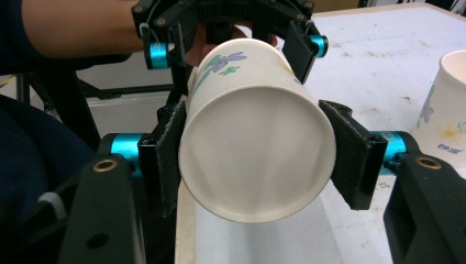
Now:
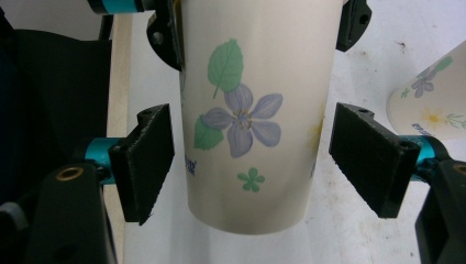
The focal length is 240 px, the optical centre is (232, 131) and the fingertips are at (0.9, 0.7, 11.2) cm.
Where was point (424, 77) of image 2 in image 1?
[424, 106]
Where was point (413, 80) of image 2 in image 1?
[420, 113]
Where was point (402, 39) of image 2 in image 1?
[406, 94]
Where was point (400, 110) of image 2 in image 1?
[423, 138]
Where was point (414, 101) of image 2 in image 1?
[427, 126]
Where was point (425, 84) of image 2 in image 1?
[427, 110]
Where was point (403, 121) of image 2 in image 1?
[429, 147]
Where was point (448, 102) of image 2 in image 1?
[451, 115]
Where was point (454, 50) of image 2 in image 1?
[435, 80]
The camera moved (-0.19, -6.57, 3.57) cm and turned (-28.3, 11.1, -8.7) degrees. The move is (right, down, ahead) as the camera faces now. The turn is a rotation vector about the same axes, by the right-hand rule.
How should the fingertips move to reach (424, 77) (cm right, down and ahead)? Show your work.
In image 1: (424, 106)
Lens distortion: small
Without the rotation = (424, 106) rotated by (28.3, -11.1, 8.7) degrees = (389, 11)
Disparity in y = 11 − 77 = -66 px
Pixels from centre = 11 − 131 = -120 px
Depth = (focal length × move down − pixels from centre × move ahead) ÷ disparity = (240 × (-6.57) − (-120) × 3.57) ÷ (-66) = (-1576.8 − (-428.4)) ÷ (-66) = -1148.4 ÷ (-66) = 17.4 cm
Right of the camera ≈ 14.1 cm
Down from the camera ≈ -4.0 cm
Offset = (right, down, depth) − fingertips = (14.1, -4.0, 17.4) − (0.9, 0.7, 11.2) = (13.2, -4.7, 6.2) cm
Between the fingers? no
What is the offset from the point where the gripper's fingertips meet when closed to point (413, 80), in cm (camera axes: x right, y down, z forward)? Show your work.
In image 1: (420, 113)
Lens distortion: small
Without the rotation = (420, 113) rotated by (28.3, -11.1, 8.7) degrees = (382, 18)
Disparity in y = 18 − 80 = -62 px
Pixels from centre = 18 − 131 = -113 px
Depth = (focal length × move down − pixels from centre × move ahead) ÷ disparity = (240 × (-6.57) − (-113) × 3.57) ÷ (-62) = (-1576.8 − (-403.41)) ÷ (-62) = -1173.39 ÷ (-62) = 18.9 cm
Right of the camera ≈ 14.4 cm
Down from the camera ≈ -4.1 cm
Offset = (right, down, depth) − fingertips = (14.4, -4.1, 18.9) − (0.9, 0.7, 11.2) = (13.5, -4.8, 7.7) cm
Between the fingers? no
